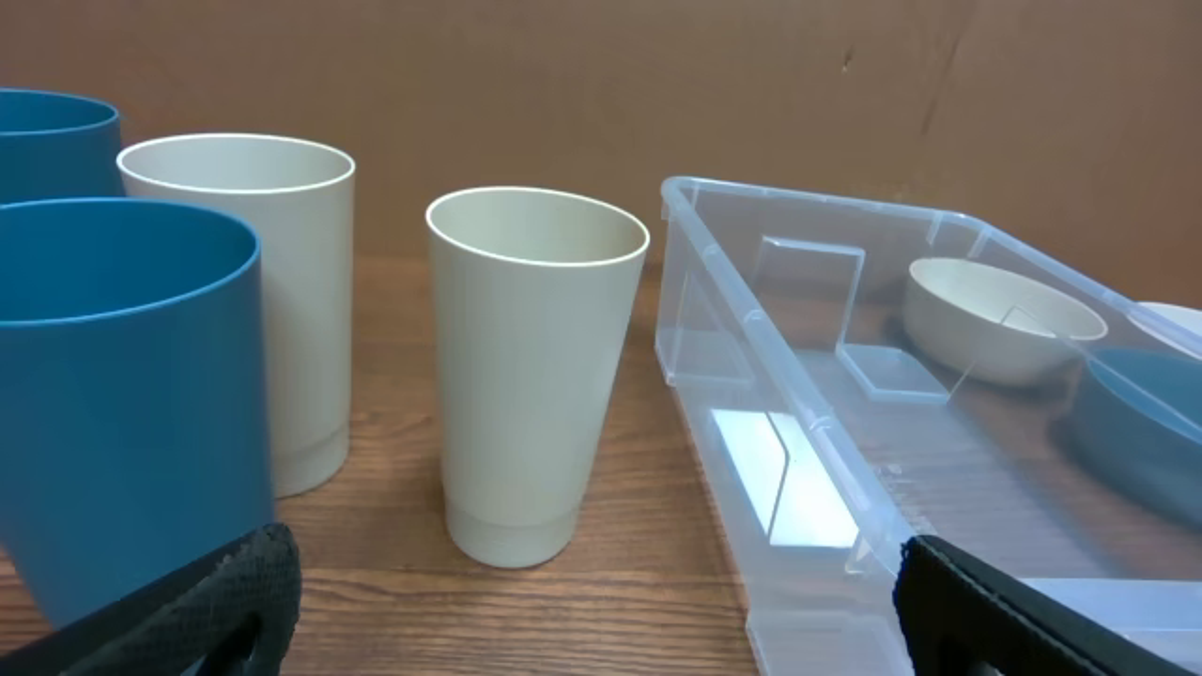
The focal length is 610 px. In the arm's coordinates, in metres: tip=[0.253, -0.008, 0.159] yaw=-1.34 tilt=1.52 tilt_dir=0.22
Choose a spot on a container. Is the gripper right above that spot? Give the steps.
Container: pixel (808, 432)
Going straight down, the gripper lands: below the picture
Offset right in the picture ≈ 0.081 m
Offset up in the picture ≈ 0.105 m
Picture right, in the arm's axes = (cos(yaw), sin(yaw)) = (cos(-1.34), sin(-1.34)) = (0.229, -0.973)
Picture up, in the arm's axes = (-sin(yaw), cos(yaw)) = (0.973, 0.229)
Move = offset right * picture right + offset up * picture up = 0.081 * (0.229, -0.973) + 0.105 * (0.973, 0.229) = (0.121, -0.055) m
Target = tip + move = (0.253, -0.008) + (0.121, -0.055) = (0.374, -0.063) m
Length of the move = sqrt(0.121^2 + (-0.055)^2) = 0.133 m
Lined up (within 0.02 m)? 0.133 >= 0.02, so no
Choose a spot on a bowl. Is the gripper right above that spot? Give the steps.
Bowl: pixel (990, 320)
Going straight down, the gripper lands: below the picture
Offset right in the picture ≈ 0.300 m
Offset up in the picture ≈ 0.326 m
Picture right, in the arm's axes = (cos(yaw), sin(yaw)) = (cos(-1.34), sin(-1.34)) = (0.229, -0.973)
Picture up, in the arm's axes = (-sin(yaw), cos(yaw)) = (0.973, 0.229)
Move = offset right * picture right + offset up * picture up = 0.300 * (0.229, -0.973) + 0.326 * (0.973, 0.229) = (0.386, -0.217) m
Target = tip + move = (0.253, -0.008) + (0.386, -0.217) = (0.639, -0.225) m
Length of the move = sqrt(0.386^2 + (-0.217)^2) = 0.443 m
Lined up (within 0.02 m)? 0.443 >= 0.02, so no
